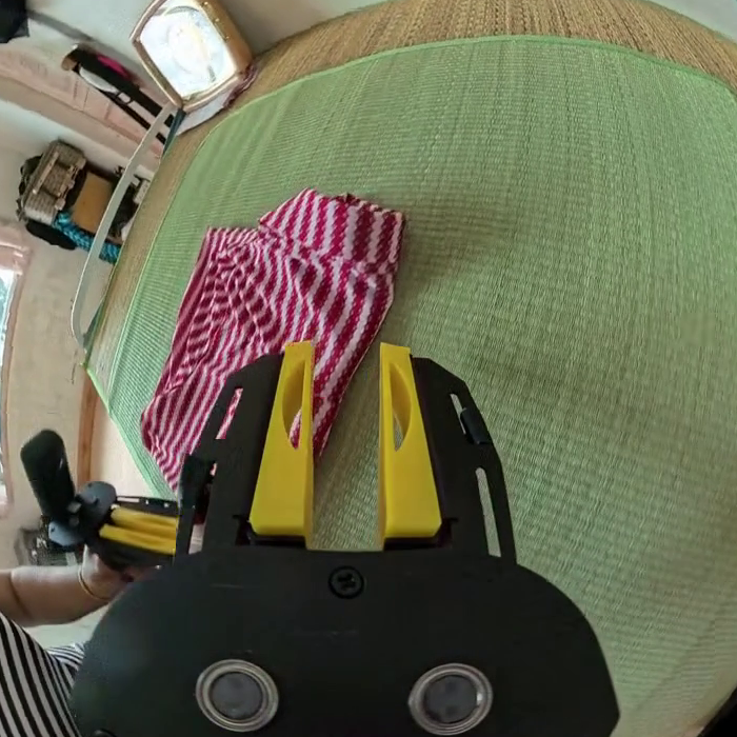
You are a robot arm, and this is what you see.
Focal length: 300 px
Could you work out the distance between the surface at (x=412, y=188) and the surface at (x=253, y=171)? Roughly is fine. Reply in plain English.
Around 9 inches.
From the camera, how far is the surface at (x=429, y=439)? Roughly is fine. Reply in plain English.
Its depth is about 3 inches.
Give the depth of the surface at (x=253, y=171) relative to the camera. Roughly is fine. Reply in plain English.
Its depth is about 11 inches.
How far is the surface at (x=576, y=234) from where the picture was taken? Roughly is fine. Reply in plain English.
Maybe 5 inches.
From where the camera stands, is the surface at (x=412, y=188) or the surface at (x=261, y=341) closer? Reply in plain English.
That would be the surface at (x=412, y=188).
